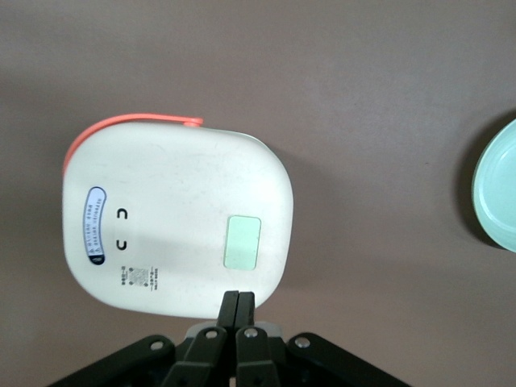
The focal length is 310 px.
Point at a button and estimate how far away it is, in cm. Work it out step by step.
Location: (243, 242)
Opposite edges: (238, 270), (245, 216)
Apparent size = √((245 − 238)² + (270 − 216)²) = 54 px
Physical size ≈ 4.5 cm
Distance from the camera = focal length × physical size ÷ apparent size = 310 × 4.5 ÷ 54 = 25.8 cm
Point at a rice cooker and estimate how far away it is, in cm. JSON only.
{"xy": [173, 218], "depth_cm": 23.7}
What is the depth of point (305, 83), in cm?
39.0
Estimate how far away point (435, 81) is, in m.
0.389
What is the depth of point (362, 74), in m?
0.388
